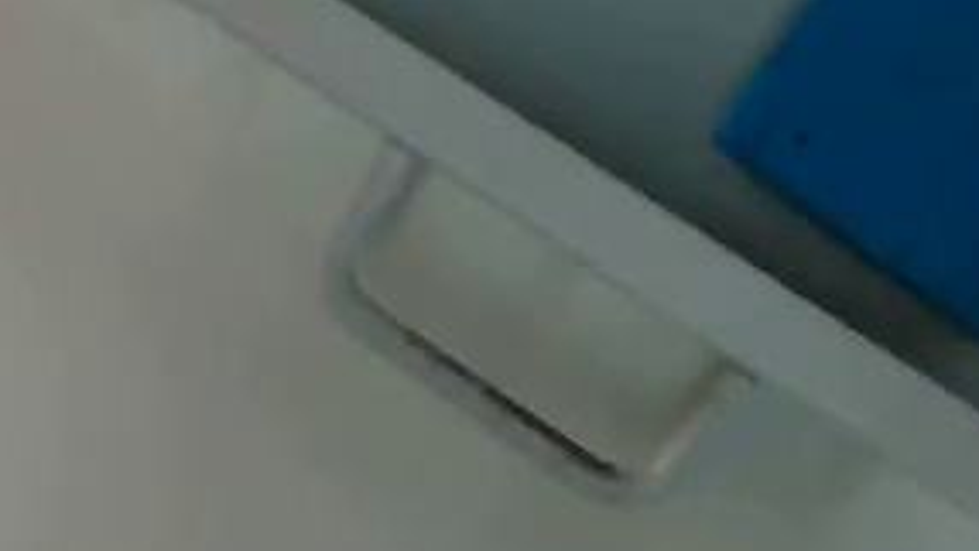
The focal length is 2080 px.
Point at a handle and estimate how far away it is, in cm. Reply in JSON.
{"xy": [522, 337], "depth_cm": 34.4}
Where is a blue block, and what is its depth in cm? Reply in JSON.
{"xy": [963, 80], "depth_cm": 29.0}
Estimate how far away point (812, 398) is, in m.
0.282
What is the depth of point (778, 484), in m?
0.341
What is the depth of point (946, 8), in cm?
29.0
